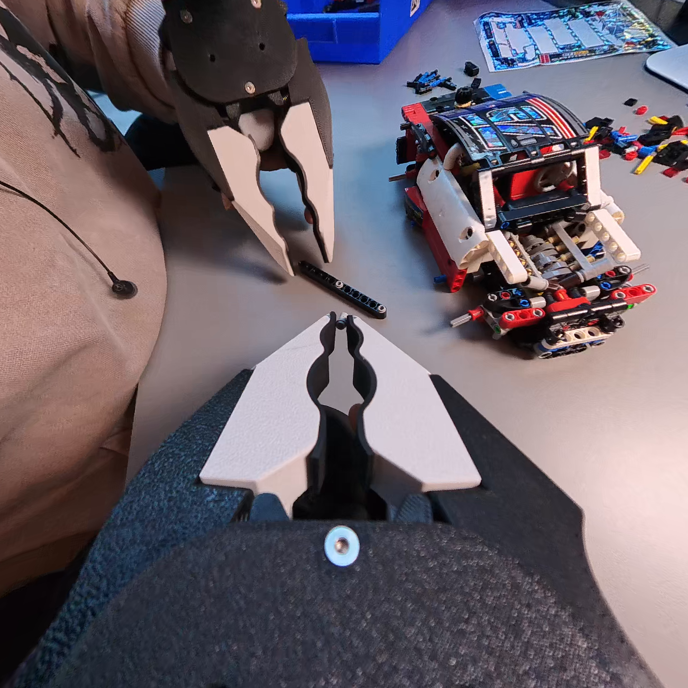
What distance is the black beam at (342, 288) from the camera at?
Options: 22.3 centimetres | 33.0 centimetres
22.3 centimetres

What distance is the half-built car at (521, 223) from the camera at?
Options: 27.6 centimetres | 6.6 centimetres | 10.6 centimetres | 17.1 centimetres
17.1 centimetres

What distance is the surface at (51, 280) from the camera at?
Options: 16.9 centimetres | 8.2 centimetres
16.9 centimetres

What distance is the surface at (685, 545) from the camera at?
Options: 13.4 centimetres | 63.8 centimetres | 29.2 centimetres
13.4 centimetres

What distance is the surface at (642, 573) from the camera at?
Options: 13.2 centimetres | 28.4 centimetres
13.2 centimetres

What distance is the surface at (365, 244) from the camera at?
Options: 25.0 centimetres | 42.3 centimetres
25.0 centimetres

